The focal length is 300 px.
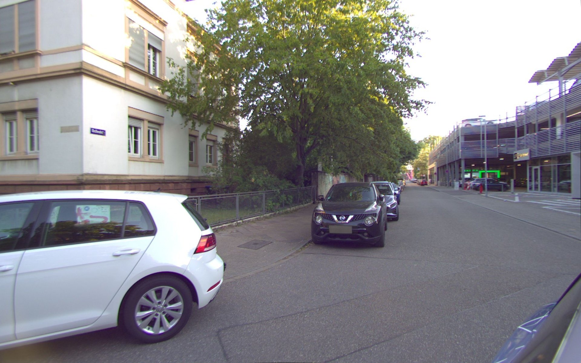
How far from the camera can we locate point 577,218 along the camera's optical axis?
1171 cm

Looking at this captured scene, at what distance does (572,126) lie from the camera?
2255 cm

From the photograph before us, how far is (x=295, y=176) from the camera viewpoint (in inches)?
676

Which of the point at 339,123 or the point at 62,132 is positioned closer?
the point at 62,132

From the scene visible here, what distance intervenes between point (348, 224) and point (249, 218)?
15.9 ft

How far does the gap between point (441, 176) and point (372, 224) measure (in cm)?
7535

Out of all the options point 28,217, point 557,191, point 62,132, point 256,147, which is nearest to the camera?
point 28,217

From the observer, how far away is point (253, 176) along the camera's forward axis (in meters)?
12.5

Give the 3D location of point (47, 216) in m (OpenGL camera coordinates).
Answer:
(-2.16, -0.34, -2.72)

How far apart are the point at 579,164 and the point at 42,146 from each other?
29.6 metres

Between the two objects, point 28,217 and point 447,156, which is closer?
point 28,217

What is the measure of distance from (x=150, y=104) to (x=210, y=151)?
22.4ft

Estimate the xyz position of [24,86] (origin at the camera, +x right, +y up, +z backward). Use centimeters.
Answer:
(-922, 310, -1058)

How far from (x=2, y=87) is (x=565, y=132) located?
34.6 m

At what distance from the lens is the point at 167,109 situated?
45.3 feet

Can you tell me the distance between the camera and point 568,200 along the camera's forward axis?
18816mm

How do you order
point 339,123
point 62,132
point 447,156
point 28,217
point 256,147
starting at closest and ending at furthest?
point 28,217 → point 62,132 → point 339,123 → point 256,147 → point 447,156

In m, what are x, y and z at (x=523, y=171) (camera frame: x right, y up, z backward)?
(53.04, 1.43, -67.23)

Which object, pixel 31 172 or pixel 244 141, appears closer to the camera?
pixel 31 172

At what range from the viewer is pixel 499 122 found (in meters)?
40.3

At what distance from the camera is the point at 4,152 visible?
36.4 ft

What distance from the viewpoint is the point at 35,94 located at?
34.2ft

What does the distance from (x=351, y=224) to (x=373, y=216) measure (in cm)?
61
